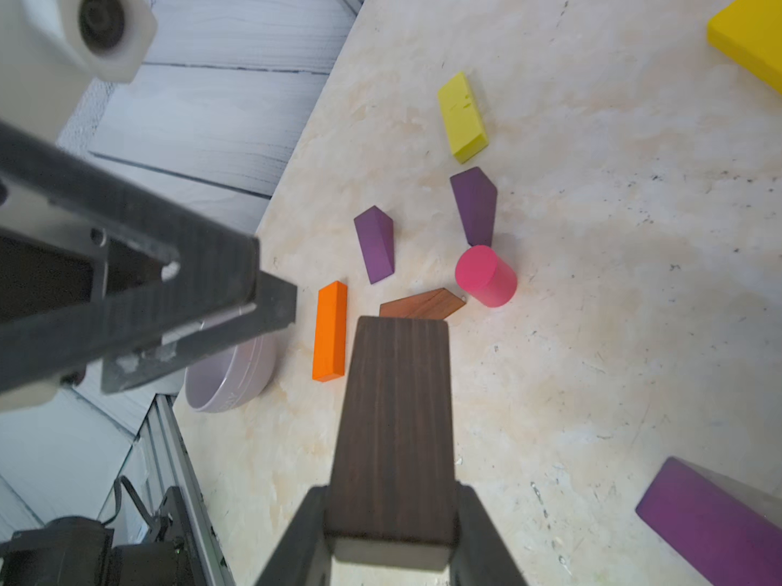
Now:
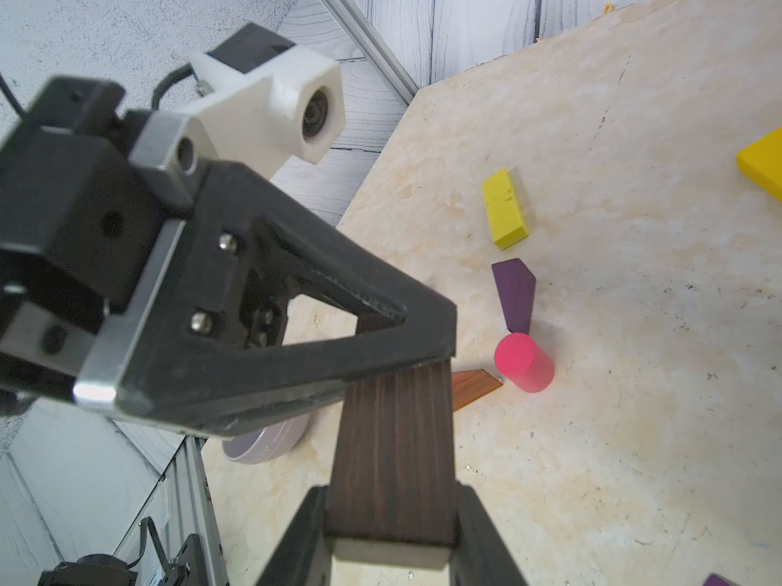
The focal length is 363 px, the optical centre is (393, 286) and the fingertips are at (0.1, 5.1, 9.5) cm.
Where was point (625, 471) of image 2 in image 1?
[587, 372]
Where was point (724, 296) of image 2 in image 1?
[689, 183]
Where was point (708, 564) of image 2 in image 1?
[666, 448]
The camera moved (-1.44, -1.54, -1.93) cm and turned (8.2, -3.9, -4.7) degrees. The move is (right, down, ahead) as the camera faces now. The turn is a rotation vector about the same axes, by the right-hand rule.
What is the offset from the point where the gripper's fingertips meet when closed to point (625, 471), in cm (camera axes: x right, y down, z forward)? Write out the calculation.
Match in image 1: (587, 372)
Lens distortion: small, but non-square pixels can throw off triangulation
Depth by eye ≈ 19.8 cm
Right of the camera ≈ 12.6 cm
Down from the camera ≈ 9.4 cm
From the fingertips = (right, down, depth) - fingertips = (12.6, 9.4, 19.8) - (0.1, 5.1, 9.5) = (12.5, 4.3, 10.3) cm
Between the fingers? no
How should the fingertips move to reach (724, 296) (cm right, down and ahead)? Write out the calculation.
Match in image 1: (689, 183)
Lens distortion: small, but non-square pixels can throw off triangulation
Depth by eye ≈ 20.4 cm
Right of the camera = (x - centre x) · depth / focal length = (724 - 393) · 20.4 / 363 = 18.6 cm
Down from the camera = (y - centre y) · depth / focal length = (296 - 286) · 20.4 / 363 = 0.6 cm
From the fingertips = (right, down, depth) - fingertips = (18.6, 0.6, 20.4) - (0.1, 5.1, 9.5) = (18.5, -4.5, 10.9) cm
Between the fingers? no
